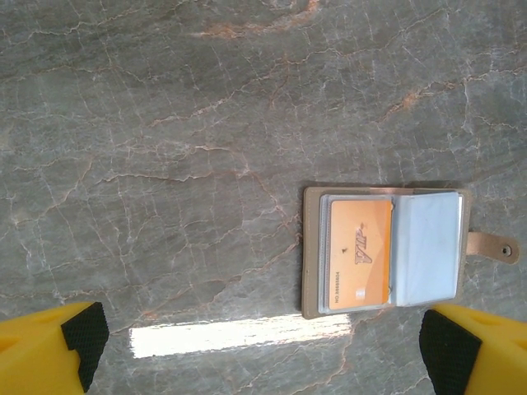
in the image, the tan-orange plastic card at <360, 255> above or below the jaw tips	above
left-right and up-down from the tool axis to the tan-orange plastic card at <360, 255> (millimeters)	right 77; down 81
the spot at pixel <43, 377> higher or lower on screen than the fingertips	lower
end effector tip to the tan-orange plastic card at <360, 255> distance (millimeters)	182
